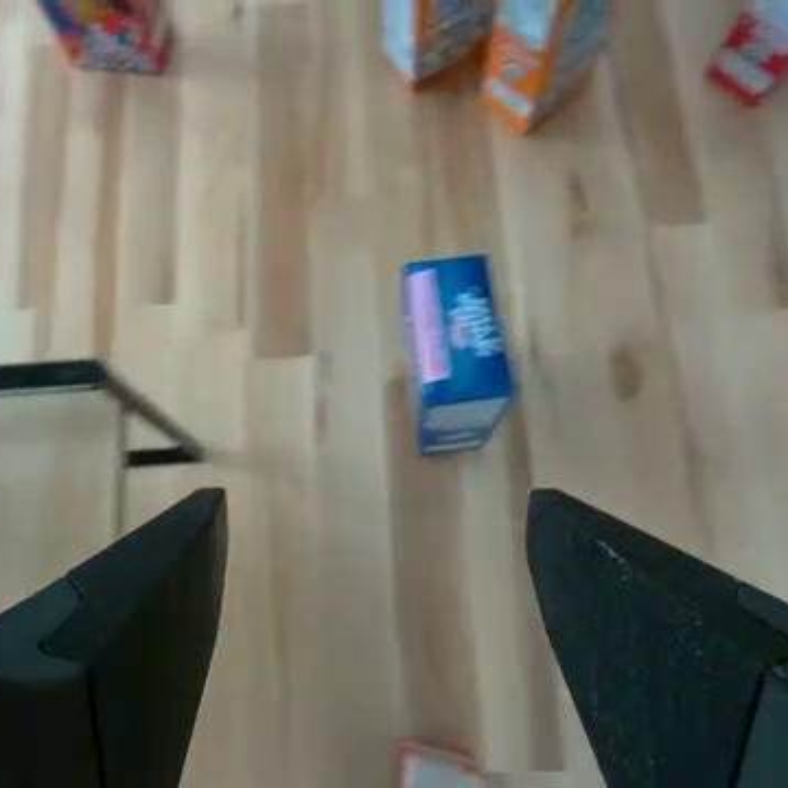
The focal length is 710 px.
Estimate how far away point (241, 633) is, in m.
0.421
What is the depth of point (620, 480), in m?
0.424
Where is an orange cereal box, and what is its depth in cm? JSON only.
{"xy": [539, 44], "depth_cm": 41.5}
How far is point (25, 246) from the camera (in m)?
0.509
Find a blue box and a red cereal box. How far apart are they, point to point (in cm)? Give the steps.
Blue box: pixel (456, 346), depth ≈ 32.4 cm
Red cereal box: pixel (762, 51), depth ≈ 44.7 cm
Offset across the image ≈ 29.5 cm
Depth offset = 44.7 - 32.4 = 12.3 cm
Straight-line distance = sqrt(offset across the image^2 + depth offset^2) = sqrt(29.5^2 + 12.3^2) = 32.0 cm
